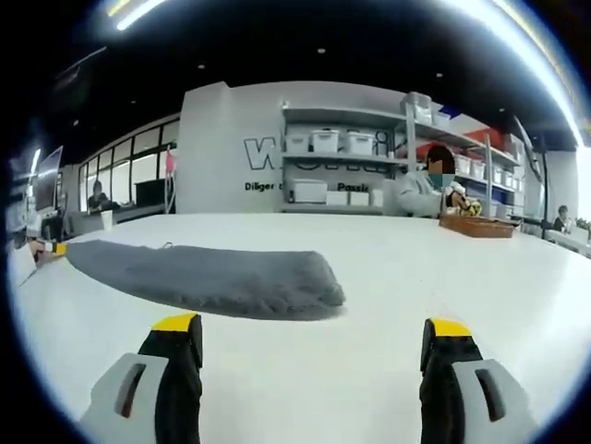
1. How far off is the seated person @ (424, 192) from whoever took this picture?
Roughly 3.6 feet.
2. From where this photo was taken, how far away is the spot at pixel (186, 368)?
Roughly 0.2 feet.
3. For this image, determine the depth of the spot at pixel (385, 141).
Roughly 8.1 feet.
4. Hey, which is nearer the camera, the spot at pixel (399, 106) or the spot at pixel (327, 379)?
The spot at pixel (327, 379).
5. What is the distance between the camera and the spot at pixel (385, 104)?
Roughly 7.6 feet.
